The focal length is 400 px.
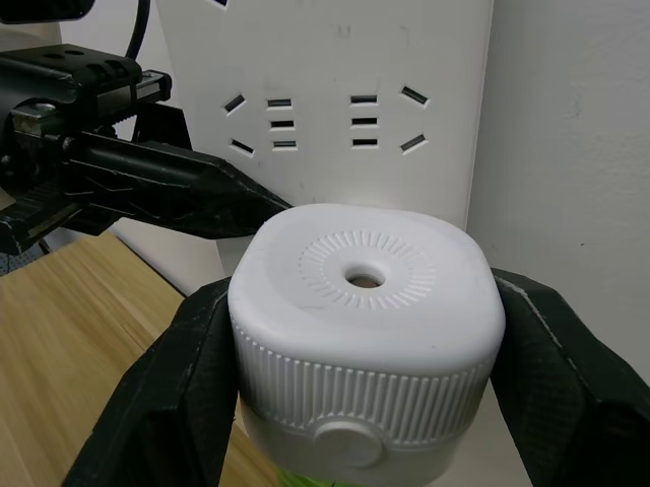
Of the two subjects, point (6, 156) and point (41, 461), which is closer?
point (6, 156)

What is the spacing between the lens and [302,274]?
85 mm

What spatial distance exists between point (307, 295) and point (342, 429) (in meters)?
0.025

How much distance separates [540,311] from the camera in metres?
0.073

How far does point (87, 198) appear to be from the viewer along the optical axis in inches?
5.02

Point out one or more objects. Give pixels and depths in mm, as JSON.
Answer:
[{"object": "mosquito repellent heater", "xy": [366, 340], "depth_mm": 68}]

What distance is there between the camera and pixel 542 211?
5.50 inches

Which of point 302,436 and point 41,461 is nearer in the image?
point 302,436

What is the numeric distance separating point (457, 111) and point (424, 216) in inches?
1.19

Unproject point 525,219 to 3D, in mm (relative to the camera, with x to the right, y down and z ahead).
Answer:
(72, -9, 145)

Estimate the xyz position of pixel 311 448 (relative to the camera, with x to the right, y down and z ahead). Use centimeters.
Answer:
(-0.3, 4.0, 7.7)

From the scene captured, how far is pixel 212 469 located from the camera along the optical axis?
0.228 feet

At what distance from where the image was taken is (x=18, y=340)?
0.421m

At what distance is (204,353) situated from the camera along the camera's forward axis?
0.068m

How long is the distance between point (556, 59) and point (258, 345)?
0.380 feet

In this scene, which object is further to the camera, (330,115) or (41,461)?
(41,461)

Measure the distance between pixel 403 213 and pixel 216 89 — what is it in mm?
63

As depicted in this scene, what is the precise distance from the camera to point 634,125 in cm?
11.2
